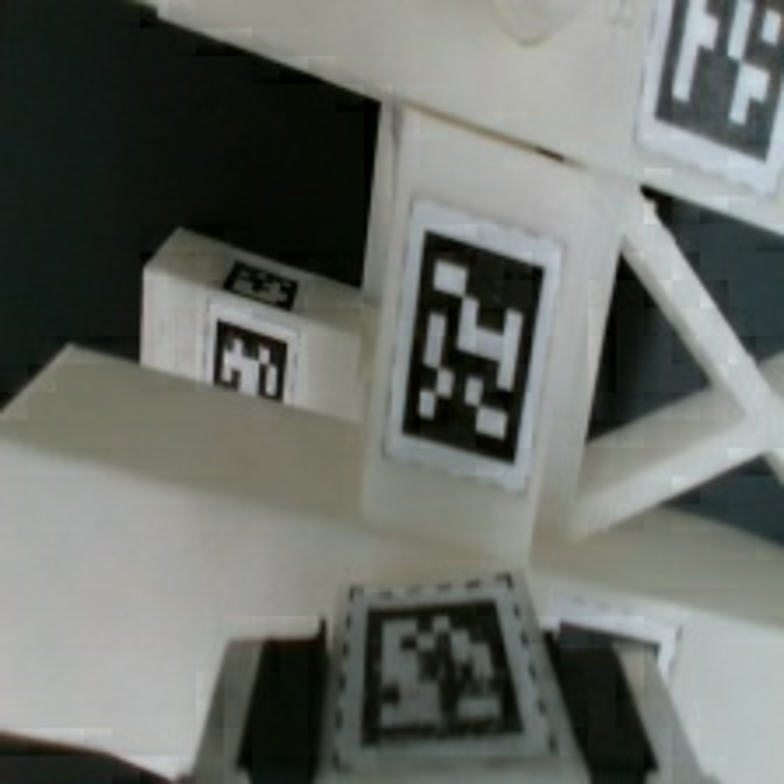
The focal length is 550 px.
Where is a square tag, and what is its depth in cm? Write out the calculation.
Pixel: (477, 299)
Edge pixels: (395, 336), (544, 356)
Apparent size = √((544 − 395)² + (356 − 336)²) = 150 px
Actual size ≈ 2.5 cm
Distance = focal length × actual size / apparent size = 550 × 2.5 / 150 = 9.2 cm
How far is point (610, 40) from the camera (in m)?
0.083
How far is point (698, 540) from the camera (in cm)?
12.0
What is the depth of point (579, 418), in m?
0.101
